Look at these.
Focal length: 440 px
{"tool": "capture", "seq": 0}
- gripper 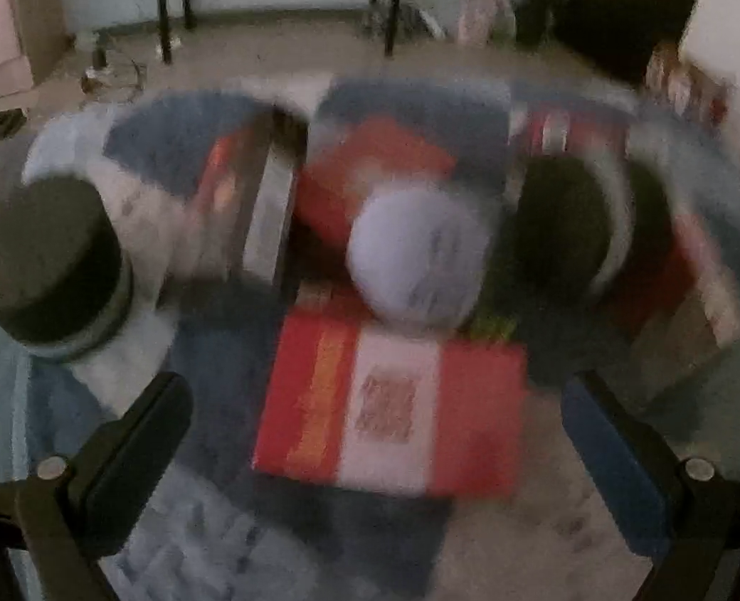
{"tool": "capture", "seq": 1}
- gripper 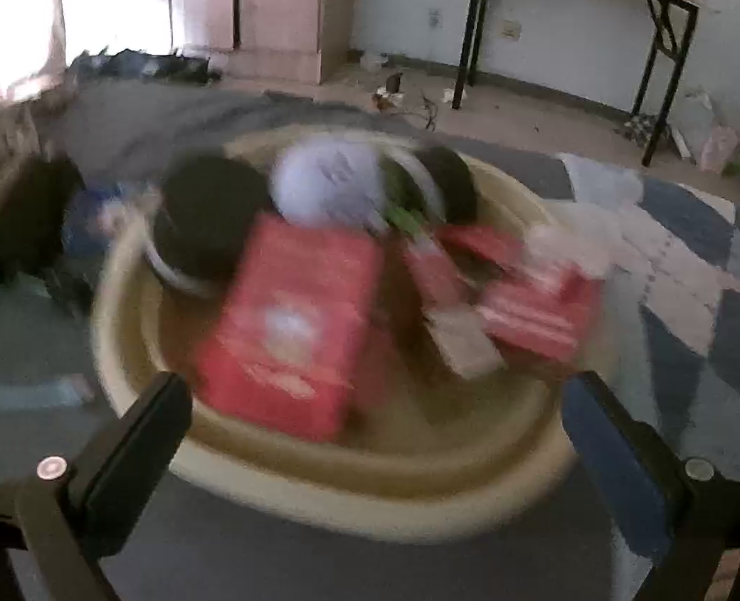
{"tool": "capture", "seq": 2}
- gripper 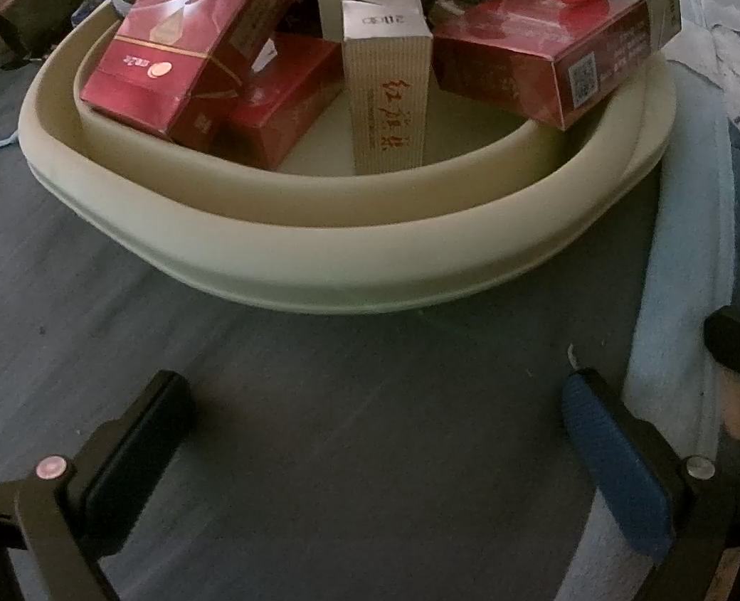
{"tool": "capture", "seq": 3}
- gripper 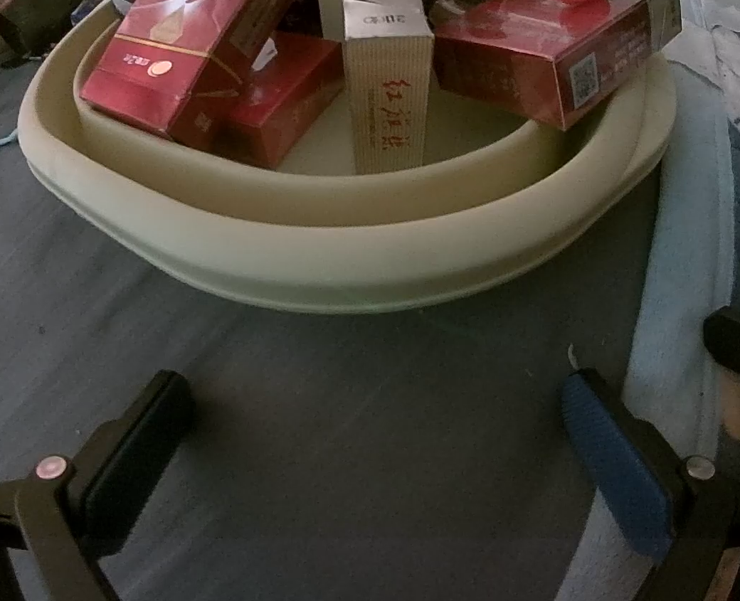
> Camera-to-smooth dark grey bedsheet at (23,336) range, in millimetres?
~127 millimetres
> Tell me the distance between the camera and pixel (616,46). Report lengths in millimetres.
~104 millimetres
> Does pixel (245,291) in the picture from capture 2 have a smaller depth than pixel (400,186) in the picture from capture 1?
Yes
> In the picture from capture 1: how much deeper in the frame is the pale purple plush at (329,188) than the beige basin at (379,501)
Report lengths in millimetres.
~45 millimetres
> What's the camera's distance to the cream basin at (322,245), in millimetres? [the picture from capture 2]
~94 millimetres
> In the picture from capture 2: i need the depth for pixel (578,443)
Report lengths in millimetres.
~100 millimetres
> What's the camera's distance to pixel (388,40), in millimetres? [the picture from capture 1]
~1782 millimetres
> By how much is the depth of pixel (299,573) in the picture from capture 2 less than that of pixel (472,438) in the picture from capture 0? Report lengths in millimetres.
54 millimetres
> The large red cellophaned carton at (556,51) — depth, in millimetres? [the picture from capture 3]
~96 millimetres
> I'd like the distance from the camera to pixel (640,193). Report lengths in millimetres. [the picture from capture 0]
~162 millimetres
